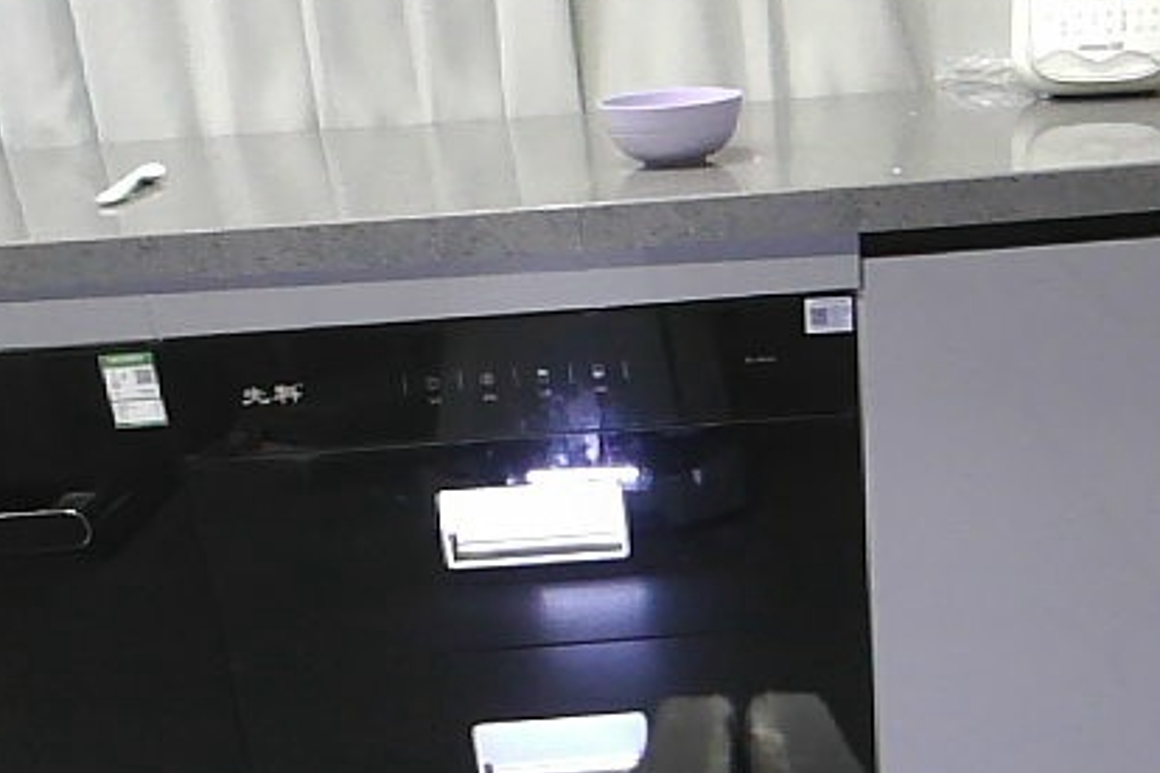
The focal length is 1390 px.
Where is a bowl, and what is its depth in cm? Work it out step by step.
Location: (679, 124)
Edges: (609, 127), (732, 127)
Size in pixels = 732 - 609 = 123 px
Physical size ≈ 10.9 cm
Distance from the camera = focal length * physical size / size in pixels = 1390 * 10.9 / 123 = 123.2 cm
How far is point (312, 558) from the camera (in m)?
1.246
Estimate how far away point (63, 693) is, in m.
1.288
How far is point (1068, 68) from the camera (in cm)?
146.0
